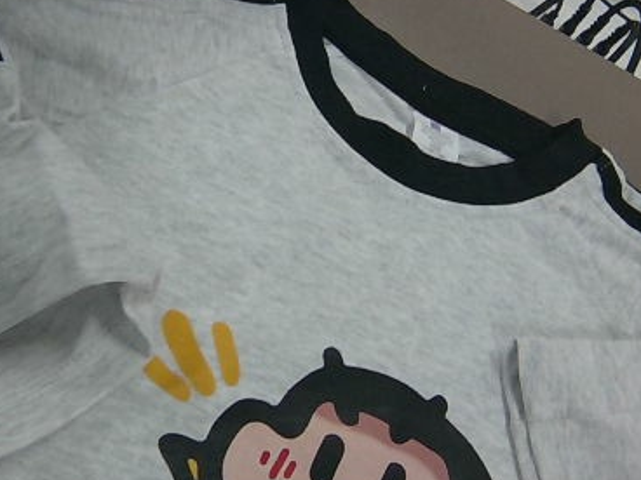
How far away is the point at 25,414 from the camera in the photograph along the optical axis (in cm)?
23.7

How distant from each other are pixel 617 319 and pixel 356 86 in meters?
0.163

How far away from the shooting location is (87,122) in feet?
0.980

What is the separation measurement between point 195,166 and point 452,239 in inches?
4.79

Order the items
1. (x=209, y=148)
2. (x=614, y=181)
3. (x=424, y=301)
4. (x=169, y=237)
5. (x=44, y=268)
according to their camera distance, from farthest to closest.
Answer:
(x=614, y=181) → (x=424, y=301) → (x=209, y=148) → (x=169, y=237) → (x=44, y=268)

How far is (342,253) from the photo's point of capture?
0.335 m

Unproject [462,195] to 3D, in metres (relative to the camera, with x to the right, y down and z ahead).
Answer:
(0.064, -0.020, 0.378)

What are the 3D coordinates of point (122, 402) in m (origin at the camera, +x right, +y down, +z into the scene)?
(-0.066, 0.055, 0.269)

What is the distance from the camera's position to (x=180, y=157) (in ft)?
1.028

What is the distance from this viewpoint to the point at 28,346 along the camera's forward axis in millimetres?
255

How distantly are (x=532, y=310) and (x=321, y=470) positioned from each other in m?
0.132

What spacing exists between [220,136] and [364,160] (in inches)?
2.69

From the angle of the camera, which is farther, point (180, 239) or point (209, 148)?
point (209, 148)

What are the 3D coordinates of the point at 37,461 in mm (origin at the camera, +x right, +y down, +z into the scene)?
(-88, 69, 248)

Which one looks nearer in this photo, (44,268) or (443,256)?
(44,268)

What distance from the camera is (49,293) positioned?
234 millimetres

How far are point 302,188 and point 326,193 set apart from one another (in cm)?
1.1

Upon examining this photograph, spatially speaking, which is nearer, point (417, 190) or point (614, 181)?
point (417, 190)

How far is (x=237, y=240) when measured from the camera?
0.313 m

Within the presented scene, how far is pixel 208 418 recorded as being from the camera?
0.283 m

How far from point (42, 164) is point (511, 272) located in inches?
8.67

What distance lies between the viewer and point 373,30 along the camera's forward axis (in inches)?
15.27

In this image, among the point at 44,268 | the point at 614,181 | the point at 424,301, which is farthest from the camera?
the point at 614,181
